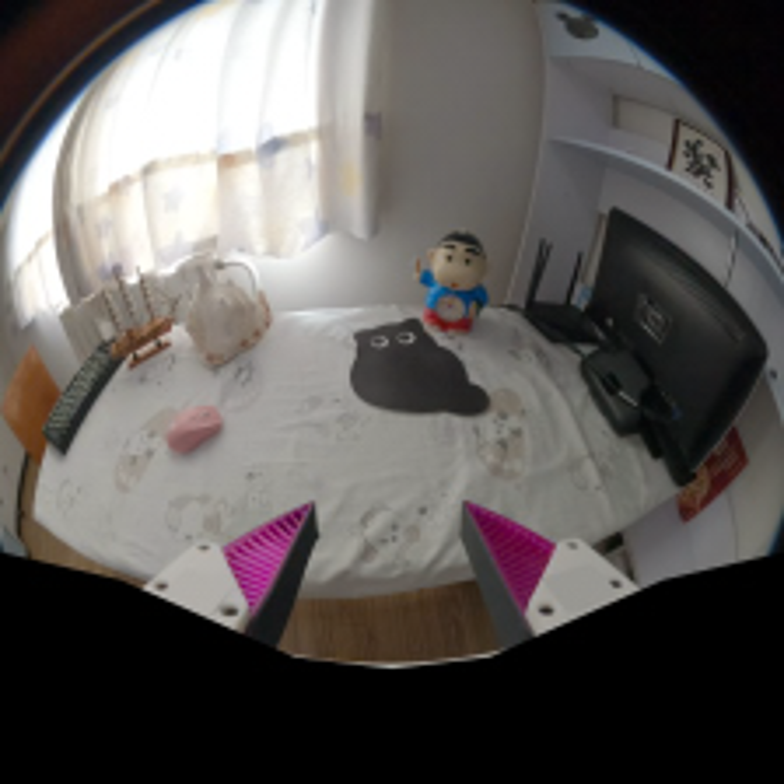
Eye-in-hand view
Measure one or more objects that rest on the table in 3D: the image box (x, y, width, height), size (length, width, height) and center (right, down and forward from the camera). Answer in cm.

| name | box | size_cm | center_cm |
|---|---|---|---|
| pink computer mouse | [168, 406, 56, 49] | [8.7, 7.6, 2.5] | [-30.3, 5.2, 39.9] |

